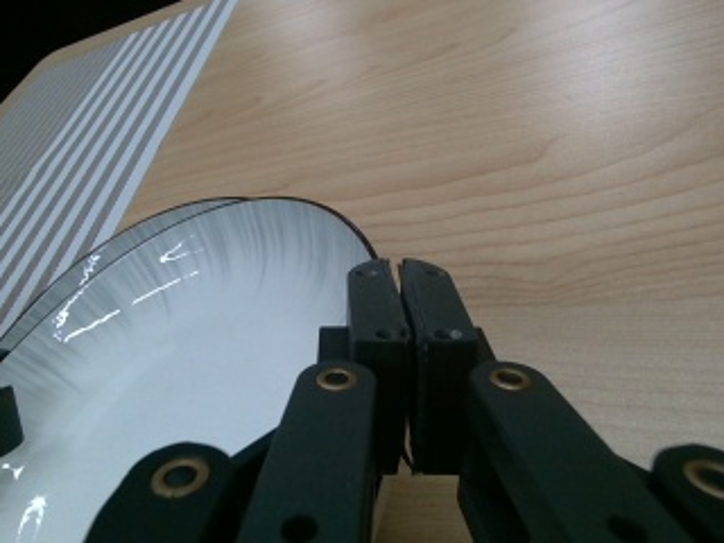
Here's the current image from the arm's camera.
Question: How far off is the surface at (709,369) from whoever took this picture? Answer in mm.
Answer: 140 mm

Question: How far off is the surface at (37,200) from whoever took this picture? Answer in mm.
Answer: 375 mm

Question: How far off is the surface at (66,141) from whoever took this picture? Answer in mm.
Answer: 424 mm

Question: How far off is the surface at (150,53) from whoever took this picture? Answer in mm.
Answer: 478 mm

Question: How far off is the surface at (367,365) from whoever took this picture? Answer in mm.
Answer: 78 mm

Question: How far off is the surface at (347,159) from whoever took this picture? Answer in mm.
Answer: 259 mm

